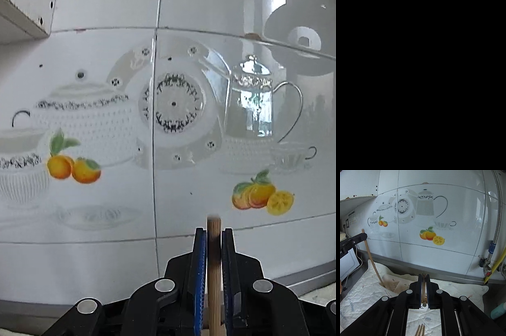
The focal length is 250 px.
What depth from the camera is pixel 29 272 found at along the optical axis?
300 mm

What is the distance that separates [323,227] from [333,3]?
37.8 centimetres

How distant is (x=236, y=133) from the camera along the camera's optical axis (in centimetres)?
29.7

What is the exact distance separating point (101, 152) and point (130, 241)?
117 mm

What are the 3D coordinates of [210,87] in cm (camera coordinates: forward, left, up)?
(27.9, -4.6, 9.4)

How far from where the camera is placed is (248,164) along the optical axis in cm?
30.9

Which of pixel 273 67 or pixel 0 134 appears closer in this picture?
pixel 0 134

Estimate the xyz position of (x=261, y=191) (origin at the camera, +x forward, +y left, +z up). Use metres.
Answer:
(0.321, -0.125, -0.032)

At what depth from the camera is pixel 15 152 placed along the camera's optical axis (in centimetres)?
26.2

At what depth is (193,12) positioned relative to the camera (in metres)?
0.253

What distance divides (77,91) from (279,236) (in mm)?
339

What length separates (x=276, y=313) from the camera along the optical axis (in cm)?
6.1

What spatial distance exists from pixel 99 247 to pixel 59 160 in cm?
11.8

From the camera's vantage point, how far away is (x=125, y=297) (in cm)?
33.1

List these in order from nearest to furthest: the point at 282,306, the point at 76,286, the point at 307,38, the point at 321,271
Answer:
the point at 282,306 < the point at 307,38 < the point at 76,286 < the point at 321,271

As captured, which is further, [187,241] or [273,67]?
[187,241]

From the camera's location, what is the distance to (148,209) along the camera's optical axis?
0.996ft

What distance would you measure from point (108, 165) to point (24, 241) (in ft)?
0.535

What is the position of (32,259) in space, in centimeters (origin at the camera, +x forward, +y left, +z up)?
(29.6, 19.4, -12.2)

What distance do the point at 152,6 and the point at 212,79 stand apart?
0.374 ft

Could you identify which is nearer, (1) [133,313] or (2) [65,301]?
(1) [133,313]

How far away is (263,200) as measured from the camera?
1.068 ft

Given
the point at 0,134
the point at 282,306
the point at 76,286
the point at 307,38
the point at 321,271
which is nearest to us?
the point at 282,306
